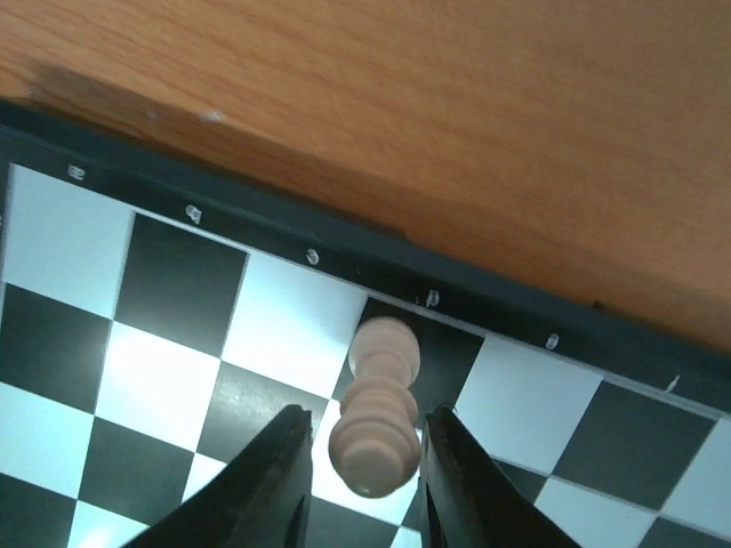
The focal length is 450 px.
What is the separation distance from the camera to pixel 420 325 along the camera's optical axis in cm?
11.3

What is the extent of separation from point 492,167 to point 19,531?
0.184 metres

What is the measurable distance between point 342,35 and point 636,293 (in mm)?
105

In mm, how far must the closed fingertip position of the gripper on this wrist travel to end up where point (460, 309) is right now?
37

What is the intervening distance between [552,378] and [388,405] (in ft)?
0.186

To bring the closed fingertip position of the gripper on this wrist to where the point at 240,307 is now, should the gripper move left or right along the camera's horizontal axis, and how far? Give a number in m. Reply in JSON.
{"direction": "left", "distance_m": 0.034}

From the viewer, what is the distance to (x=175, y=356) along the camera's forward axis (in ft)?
0.400

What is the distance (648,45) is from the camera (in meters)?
0.108

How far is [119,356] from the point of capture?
123 millimetres

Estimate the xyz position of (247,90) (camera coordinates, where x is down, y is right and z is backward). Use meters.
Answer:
(-0.049, -0.032, -0.119)

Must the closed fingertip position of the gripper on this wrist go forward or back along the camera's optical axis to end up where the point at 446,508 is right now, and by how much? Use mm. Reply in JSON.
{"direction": "back", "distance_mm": 28}

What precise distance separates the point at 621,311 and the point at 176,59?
14.0cm

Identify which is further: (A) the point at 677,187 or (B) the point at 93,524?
(B) the point at 93,524

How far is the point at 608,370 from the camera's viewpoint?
0.112 metres

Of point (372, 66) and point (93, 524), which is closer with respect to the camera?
point (372, 66)

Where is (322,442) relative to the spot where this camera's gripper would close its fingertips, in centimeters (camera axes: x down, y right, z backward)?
(1.3, -1.3, -2.9)

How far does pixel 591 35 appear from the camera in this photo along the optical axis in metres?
0.109

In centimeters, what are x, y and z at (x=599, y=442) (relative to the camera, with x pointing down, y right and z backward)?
(4.5, 6.1, -11.7)

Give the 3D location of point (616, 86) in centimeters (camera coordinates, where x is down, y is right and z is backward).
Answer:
(-4.7, 6.3, -11.1)

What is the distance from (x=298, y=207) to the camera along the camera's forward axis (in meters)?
0.110

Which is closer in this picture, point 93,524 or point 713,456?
point 713,456

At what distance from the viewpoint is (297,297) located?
4.51 inches

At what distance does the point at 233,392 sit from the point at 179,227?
0.047 meters

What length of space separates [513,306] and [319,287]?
0.159 ft

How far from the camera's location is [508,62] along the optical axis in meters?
0.112
